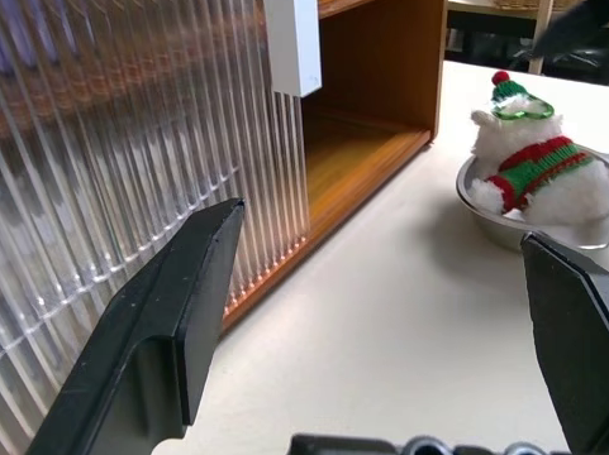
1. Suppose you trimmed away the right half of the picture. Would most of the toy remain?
No
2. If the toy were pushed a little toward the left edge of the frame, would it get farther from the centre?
No
